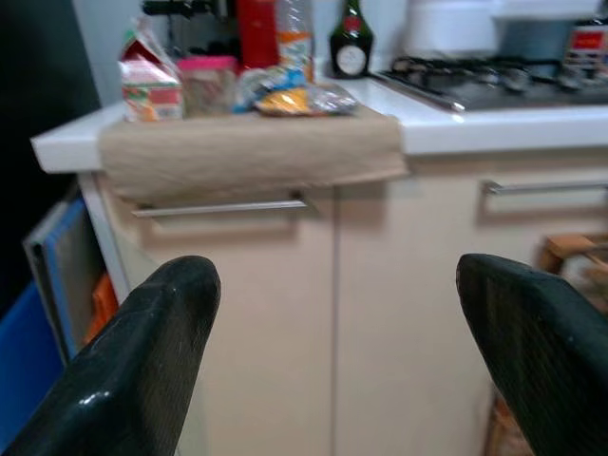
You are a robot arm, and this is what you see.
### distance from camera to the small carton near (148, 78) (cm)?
43.9 centimeters

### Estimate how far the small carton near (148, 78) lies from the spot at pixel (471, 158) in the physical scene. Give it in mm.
393 millimeters

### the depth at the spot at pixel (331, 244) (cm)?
51.0 centimeters

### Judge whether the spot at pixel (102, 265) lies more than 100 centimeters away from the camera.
no

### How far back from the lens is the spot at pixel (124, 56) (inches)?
16.9 inches

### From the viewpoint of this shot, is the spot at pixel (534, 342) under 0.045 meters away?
no

